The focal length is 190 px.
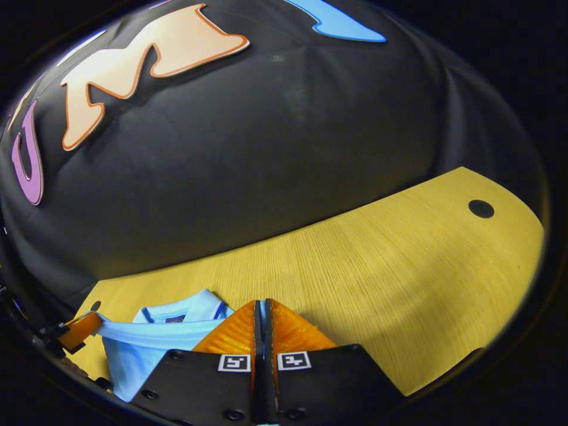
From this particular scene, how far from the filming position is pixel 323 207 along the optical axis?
0.31 metres

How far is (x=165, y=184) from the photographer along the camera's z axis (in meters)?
0.24

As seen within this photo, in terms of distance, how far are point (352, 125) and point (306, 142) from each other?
0.08m

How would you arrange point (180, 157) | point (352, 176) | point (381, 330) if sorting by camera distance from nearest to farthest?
point (381, 330), point (180, 157), point (352, 176)

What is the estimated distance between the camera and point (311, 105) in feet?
0.72

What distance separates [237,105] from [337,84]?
0.15 m

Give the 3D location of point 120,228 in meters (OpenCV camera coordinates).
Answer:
(-0.295, 0.030, 0.249)

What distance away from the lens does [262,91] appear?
202mm

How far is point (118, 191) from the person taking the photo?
0.714ft

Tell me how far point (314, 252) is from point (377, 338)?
0.528 ft

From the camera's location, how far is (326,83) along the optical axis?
0.676 ft

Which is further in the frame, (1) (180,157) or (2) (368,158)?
(2) (368,158)

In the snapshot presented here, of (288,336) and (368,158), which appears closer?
(288,336)

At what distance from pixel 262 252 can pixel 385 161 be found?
0.894 feet

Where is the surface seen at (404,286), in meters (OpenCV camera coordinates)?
(0.134, 0.087, 0.160)

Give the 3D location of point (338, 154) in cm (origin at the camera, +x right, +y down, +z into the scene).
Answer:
(8.3, -9.9, 26.5)

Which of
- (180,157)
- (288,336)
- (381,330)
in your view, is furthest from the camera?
(180,157)

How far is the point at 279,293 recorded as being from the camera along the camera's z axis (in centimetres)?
20.9

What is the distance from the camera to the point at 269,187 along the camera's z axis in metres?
0.27

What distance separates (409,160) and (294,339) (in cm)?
36.8

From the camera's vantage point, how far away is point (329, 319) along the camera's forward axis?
0.16 meters

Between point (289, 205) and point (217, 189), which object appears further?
point (289, 205)

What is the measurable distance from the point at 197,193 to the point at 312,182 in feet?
0.57
